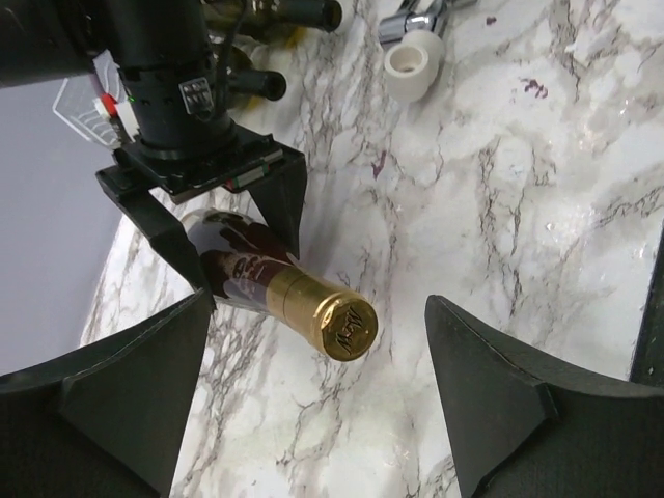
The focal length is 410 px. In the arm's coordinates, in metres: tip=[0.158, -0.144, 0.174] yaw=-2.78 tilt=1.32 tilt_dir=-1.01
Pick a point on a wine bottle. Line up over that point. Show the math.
Wine bottle: pixel (252, 274)
Spot straight below the gripper: (346, 314)
Error right in the picture ≈ -0.075 m
Error up in the picture ≈ 0.037 m
Picture right, in the arm's axes = (cos(yaw), sin(yaw)) = (cos(-2.78), sin(-2.78)) = (-0.935, -0.354)
Picture up, in the arm's axes = (-sin(yaw), cos(yaw)) = (0.354, -0.935)
Move = error right × picture right + error up × picture up = -0.075 × (-0.935, -0.354) + 0.037 × (0.354, -0.935) = (0.083, -0.008) m
Target = tip + move = (0.158, -0.144) + (0.083, -0.008) = (0.241, -0.152) m
Length of the move = √(0.083² + (-0.008)²) = 0.083 m
Lined up before the move (within 0.02 m)? 0.083 ≥ 0.02, so no
